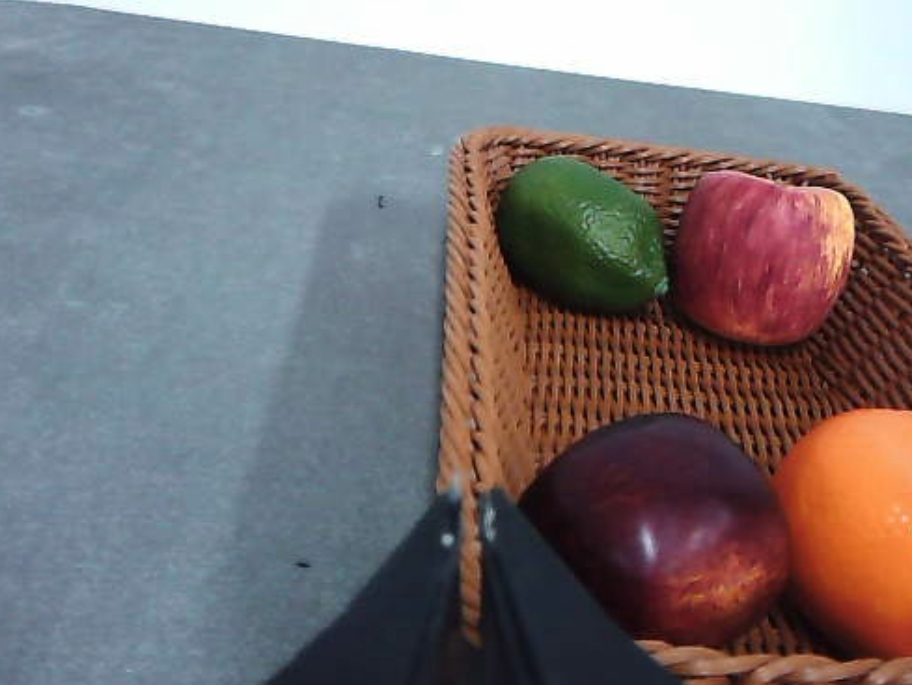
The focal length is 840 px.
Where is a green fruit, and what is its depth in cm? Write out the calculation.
Position in the image: (580, 237)
Edge pixels: (504, 193), (667, 288)
Size in the image = √((667 − 504)² + (288 − 193)²) = 189 px
True size ≈ 8.1 cm
Depth = focal length × true size / size in the image = 840 × 8.1 / 189 = 36.0 cm
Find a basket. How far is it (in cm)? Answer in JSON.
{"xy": [536, 374], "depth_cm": 33.7}
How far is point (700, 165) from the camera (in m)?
0.408
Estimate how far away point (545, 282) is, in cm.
36.7
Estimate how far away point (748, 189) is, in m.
0.340
